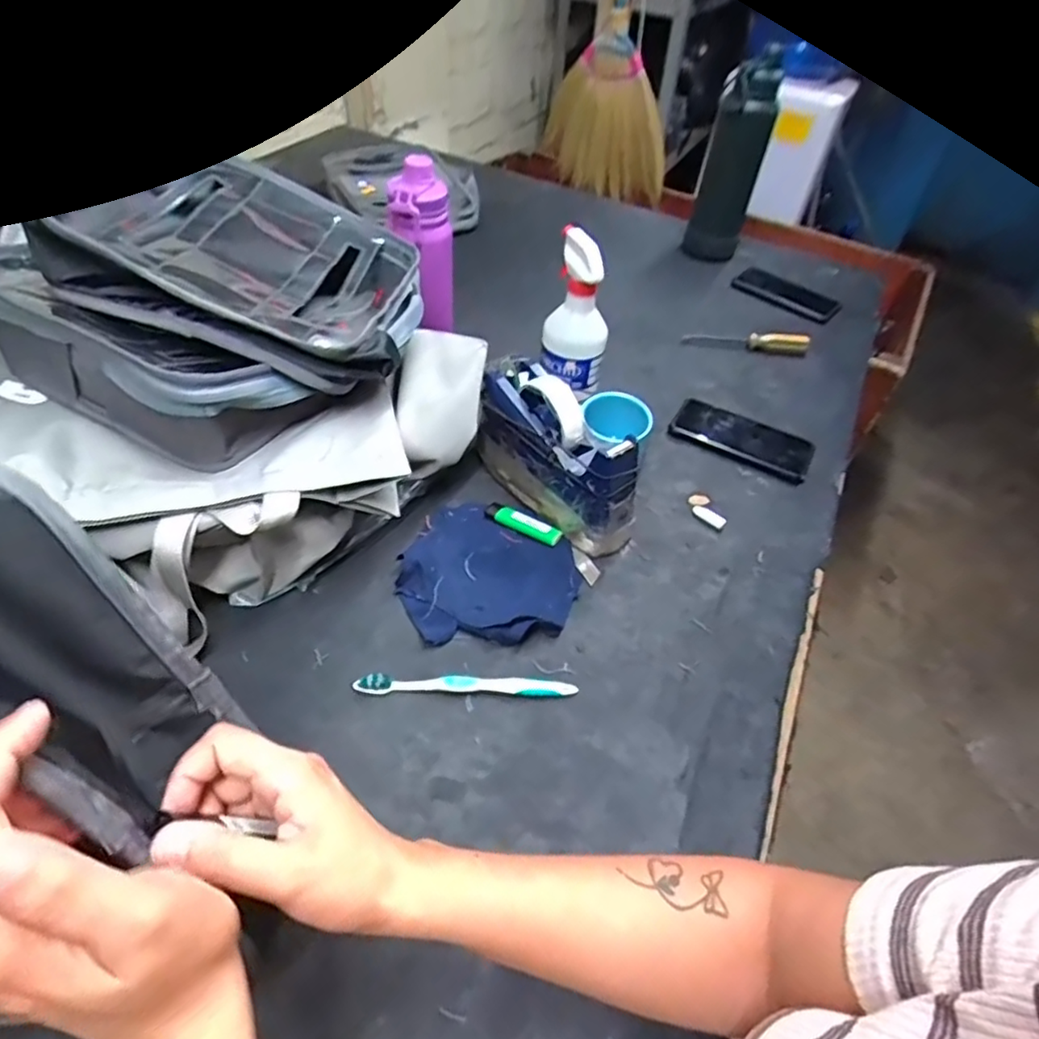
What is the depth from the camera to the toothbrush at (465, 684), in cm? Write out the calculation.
Opposite edges: (352, 684), (577, 688)
Actual span across the view: about 18.6 cm
Span in pixels = sqrt((577 - 352)^2 + (688 - 684)^2) = 225 px
Focal length: about 620 px
Distance from the camera = focal length * actual span / span in pixels = 620 * 18.6 / 225 = 51.3 cm
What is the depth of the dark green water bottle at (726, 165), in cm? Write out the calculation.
Opposite edges: (771, 44), (713, 261)
Actual span across the view: about 37.7 cm
Span in pixels = sqrt((771 - 713)^2 + (261 - 44)^2) = 225 px
Distance from the camera = focal length * actual span / span in pixels = 620 * 37.7 / 225 = 103.9 cm
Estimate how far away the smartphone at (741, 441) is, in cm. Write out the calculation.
Opposite edges: (676, 412), (810, 465)
Actual span across the view: about 17.6 cm
Span in pixels = sqrt((810 - 676)^2 + (465 - 412)^2) = 144 px
Distance from the camera = focal length * actual span / span in pixels = 620 * 17.6 / 144 = 75.8 cm
